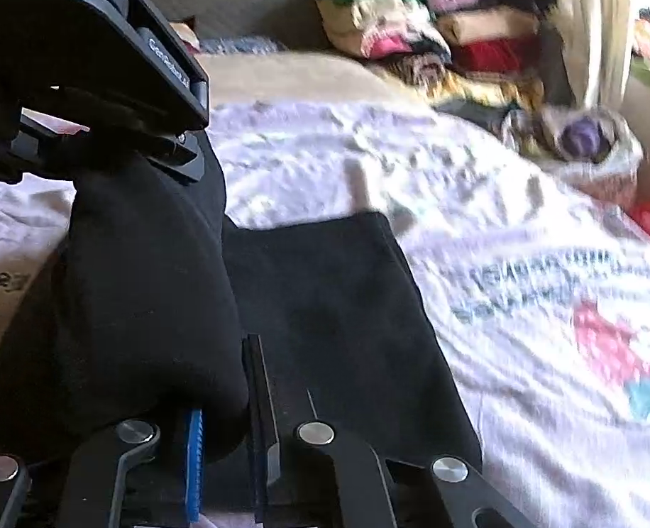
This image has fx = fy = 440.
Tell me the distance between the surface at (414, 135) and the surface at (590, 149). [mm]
Roughly 974 millimetres

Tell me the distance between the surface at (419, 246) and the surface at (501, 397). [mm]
Roughly 158 millimetres

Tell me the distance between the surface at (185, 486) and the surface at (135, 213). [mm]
Roughly 81 millimetres

